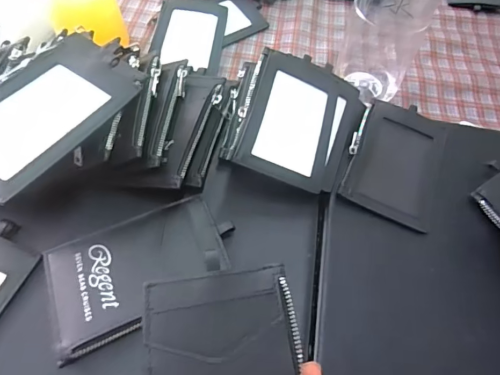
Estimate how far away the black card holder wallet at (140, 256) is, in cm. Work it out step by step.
Edge pixels: (50, 317), (219, 231)
Real size ≈ 12.6 cm
Size in pixels = √((219 − 50)² + (317 − 231)²) = 190 px
Focal length ≈ 390 px
Depth = focal length × real size / size in pixels = 390 × 12.6 / 190 = 25.9 cm
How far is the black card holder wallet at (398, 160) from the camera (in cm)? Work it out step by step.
Edge pixels: (419, 114), (380, 216)
Real size ≈ 9.3 cm
Size in pixels = √((419 − 380)² + (216 − 114)²) = 109 px
Depth = focal length × real size / size in pixels = 390 × 9.3 / 109 = 33.3 cm
